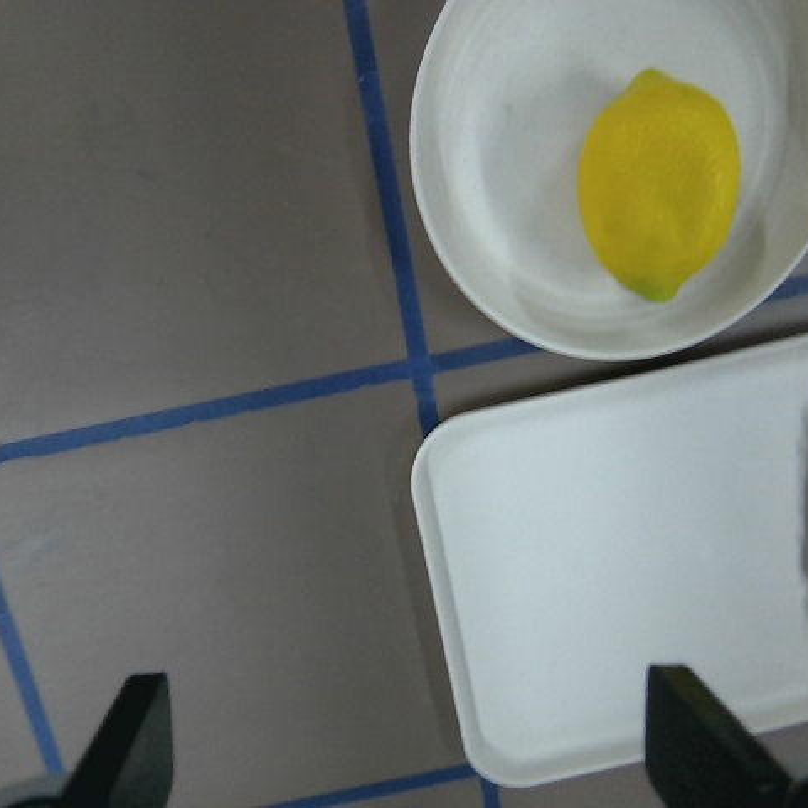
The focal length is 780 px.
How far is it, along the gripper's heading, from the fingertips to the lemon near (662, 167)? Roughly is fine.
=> 18 cm
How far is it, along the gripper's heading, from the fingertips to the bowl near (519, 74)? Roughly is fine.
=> 19 cm
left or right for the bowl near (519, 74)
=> Right
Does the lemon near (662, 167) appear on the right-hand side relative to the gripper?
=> Yes
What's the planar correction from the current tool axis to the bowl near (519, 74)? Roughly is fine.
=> 6 cm to the right, 18 cm up
